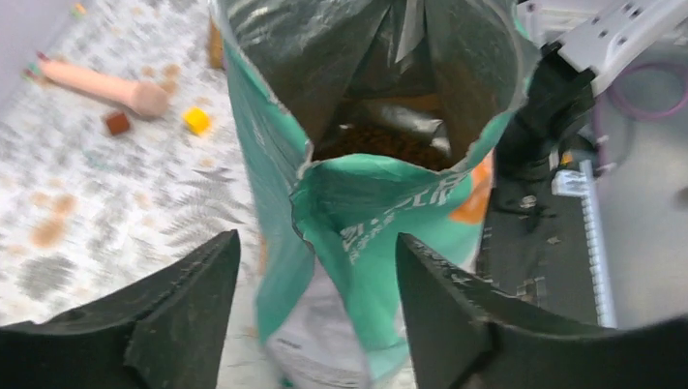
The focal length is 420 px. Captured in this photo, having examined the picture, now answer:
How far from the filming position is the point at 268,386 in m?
0.421

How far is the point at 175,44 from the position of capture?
2.233ft

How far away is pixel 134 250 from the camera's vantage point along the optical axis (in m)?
0.495

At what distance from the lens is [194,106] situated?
611 mm

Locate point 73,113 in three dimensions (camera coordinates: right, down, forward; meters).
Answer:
(-0.412, -0.123, 0.605)

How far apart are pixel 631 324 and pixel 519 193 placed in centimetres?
17.9

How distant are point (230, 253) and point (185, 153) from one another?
475 millimetres

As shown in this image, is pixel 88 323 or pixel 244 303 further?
pixel 244 303

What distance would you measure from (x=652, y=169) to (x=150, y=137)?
677 mm

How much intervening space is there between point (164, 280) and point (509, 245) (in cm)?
46.6

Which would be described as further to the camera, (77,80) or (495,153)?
(77,80)

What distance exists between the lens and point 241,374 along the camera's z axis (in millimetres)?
426

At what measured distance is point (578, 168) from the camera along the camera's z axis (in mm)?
551

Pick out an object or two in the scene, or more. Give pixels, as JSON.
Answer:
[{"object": "kibble", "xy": [385, 142]}]

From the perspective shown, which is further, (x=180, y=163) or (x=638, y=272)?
(x=180, y=163)

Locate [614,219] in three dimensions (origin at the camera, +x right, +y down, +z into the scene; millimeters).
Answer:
(326, 30, 515)

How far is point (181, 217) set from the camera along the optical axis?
0.517 m

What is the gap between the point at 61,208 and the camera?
52.4 centimetres
